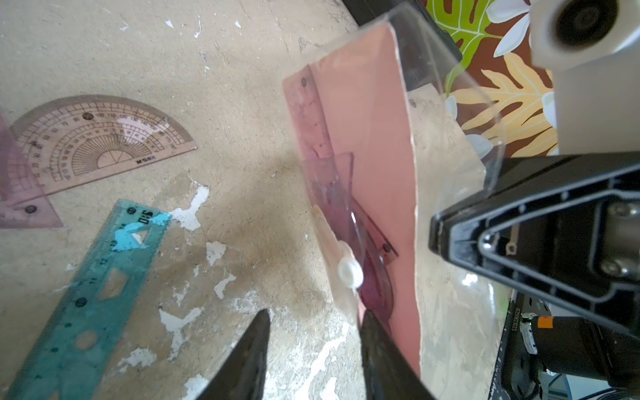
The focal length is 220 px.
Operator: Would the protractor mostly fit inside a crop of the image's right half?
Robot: no
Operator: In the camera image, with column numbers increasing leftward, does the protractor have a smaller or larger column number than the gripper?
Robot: larger
